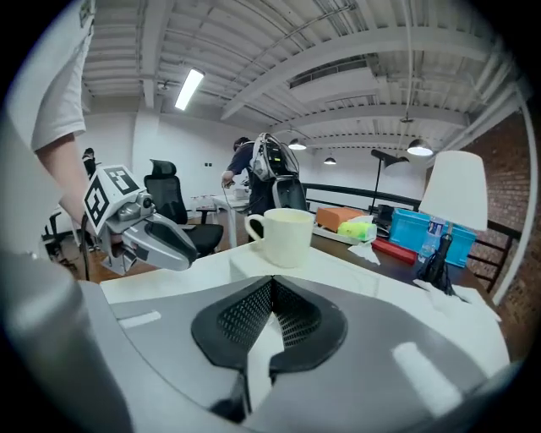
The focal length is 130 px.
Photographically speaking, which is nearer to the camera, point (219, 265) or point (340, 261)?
point (340, 261)

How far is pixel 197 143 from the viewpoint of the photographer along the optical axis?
9.623 feet

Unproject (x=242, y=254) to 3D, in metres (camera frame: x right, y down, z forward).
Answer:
(-0.059, 0.077, 0.243)

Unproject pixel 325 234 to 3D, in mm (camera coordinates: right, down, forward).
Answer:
(235, 86, 531)

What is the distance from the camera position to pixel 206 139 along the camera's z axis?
3.061 metres

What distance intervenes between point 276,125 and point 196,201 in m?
3.609

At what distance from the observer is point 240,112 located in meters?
3.129

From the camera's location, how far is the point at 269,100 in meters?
2.555

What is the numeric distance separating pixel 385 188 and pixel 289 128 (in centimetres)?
404.1

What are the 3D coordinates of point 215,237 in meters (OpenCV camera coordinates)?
(-0.505, 0.202, 1.095)

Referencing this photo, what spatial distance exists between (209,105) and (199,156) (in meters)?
1.522

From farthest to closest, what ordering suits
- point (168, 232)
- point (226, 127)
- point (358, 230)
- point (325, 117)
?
point (226, 127), point (325, 117), point (358, 230), point (168, 232)

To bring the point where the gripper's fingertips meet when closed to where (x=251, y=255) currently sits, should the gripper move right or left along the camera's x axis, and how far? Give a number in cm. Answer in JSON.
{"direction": "left", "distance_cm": 3.3}

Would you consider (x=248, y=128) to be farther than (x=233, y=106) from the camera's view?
Yes

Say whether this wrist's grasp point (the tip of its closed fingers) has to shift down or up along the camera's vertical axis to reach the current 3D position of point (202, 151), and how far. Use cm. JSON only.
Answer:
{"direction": "up", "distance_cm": 179.6}

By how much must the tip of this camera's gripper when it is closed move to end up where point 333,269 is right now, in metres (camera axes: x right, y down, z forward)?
(0.118, 0.045, 0.101)

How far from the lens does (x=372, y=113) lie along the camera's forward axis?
6.712 ft

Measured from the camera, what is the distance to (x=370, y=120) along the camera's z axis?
259.7 cm

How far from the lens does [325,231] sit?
0.534m

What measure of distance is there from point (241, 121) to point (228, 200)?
3545mm

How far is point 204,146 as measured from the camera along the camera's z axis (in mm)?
3078

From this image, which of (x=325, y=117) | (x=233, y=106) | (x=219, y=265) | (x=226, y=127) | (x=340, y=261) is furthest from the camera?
(x=226, y=127)

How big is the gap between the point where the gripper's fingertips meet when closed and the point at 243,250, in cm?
15.5

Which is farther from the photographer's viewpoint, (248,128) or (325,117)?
(248,128)

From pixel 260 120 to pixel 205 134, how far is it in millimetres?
1836

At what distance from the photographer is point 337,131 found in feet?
12.557

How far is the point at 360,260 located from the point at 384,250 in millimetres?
157
